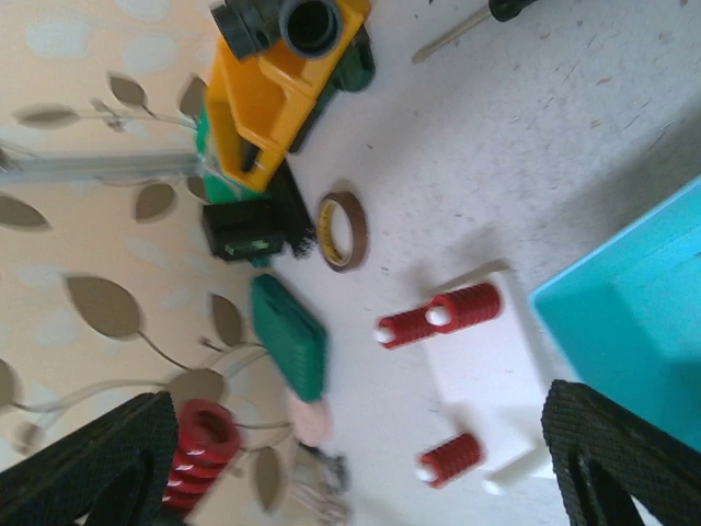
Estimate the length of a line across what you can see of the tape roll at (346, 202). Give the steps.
Actual size ≈ 9.4 cm
Opposite edges: (337, 193), (348, 271)
Size in the image = sqrt((348 - 337)^2 + (271 - 193)^2) = 79 px
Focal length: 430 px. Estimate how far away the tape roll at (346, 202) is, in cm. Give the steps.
Distance from the camera = focal length * actual size / size in the image = 430 * 9.4 / 79 = 51.2 cm
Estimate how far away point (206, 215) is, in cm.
63.8
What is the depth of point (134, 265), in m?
0.76
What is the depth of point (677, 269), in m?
0.23
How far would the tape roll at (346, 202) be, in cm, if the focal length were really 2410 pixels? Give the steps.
Distance from the camera = focal length * actual size / size in the image = 2410 * 9.4 / 79 = 286.8 cm
